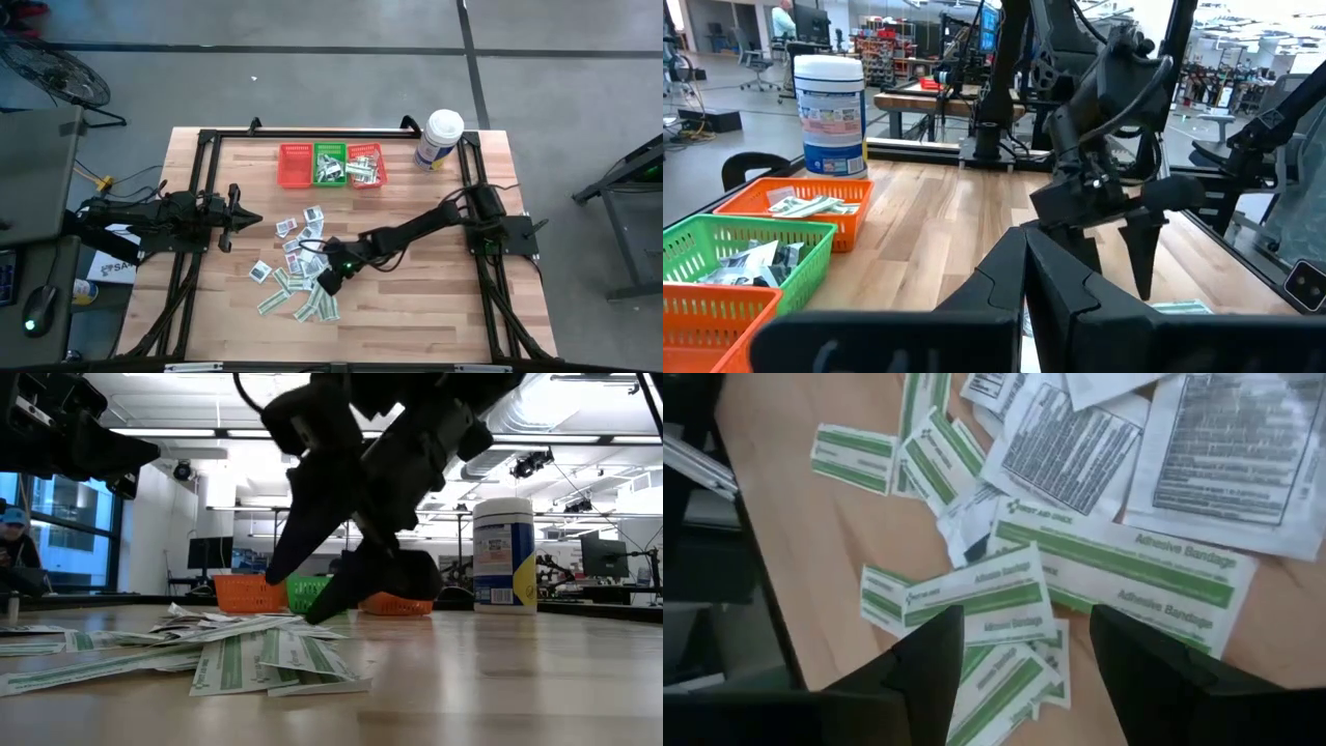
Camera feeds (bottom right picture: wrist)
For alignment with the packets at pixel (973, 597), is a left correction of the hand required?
yes
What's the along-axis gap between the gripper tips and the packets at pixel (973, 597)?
Around 39 millimeters to go.
